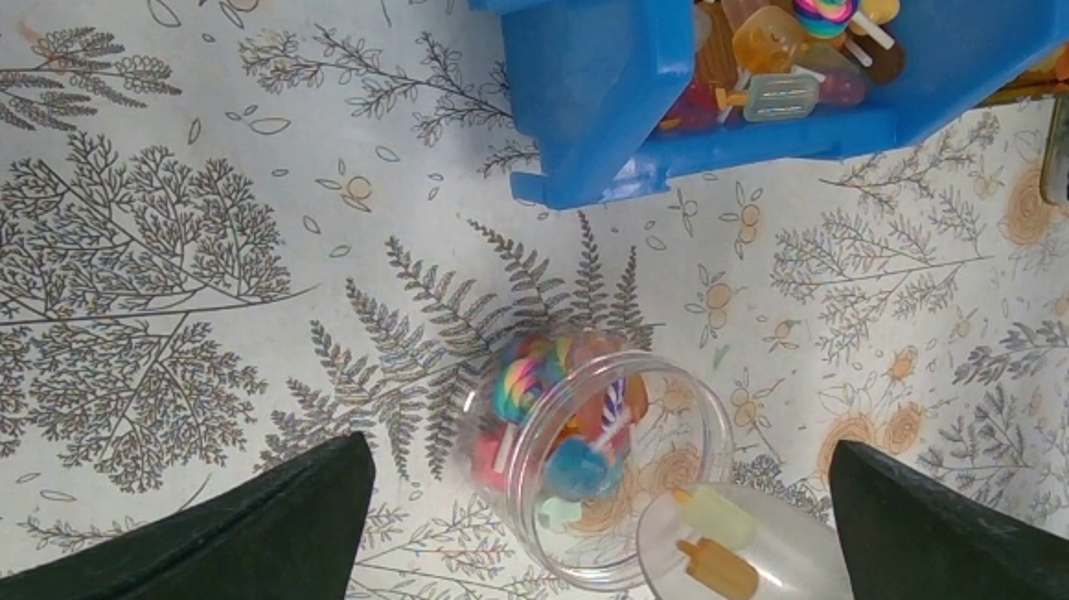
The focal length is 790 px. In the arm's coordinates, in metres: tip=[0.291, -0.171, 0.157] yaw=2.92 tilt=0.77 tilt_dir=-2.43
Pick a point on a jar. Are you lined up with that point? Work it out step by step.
Jar: pixel (580, 464)
Spot straight below the gripper: (383, 310)
Error right in the image ≈ 0.058 m
Error up in the image ≈ -0.056 m
Image right, in the arm's axes = (cos(yaw), sin(yaw)) = (cos(2.92), sin(2.92)) = (-0.976, 0.220)
Image up, in the arm's axes = (-sin(yaw), cos(yaw)) = (-0.220, -0.976)
Move = error right × image right + error up × image up = 0.058 × (-0.976, 0.220) + (-0.056) × (-0.220, -0.976) = (-0.044, 0.067) m
New position = tip + move = (0.291, -0.171) + (-0.044, 0.067) = (0.247, -0.104) m
Distance to move = √((-0.044)² + 0.067²) = 0.080 m
Lined up (within 0.02 m)? 0.080 ≥ 0.02, so no
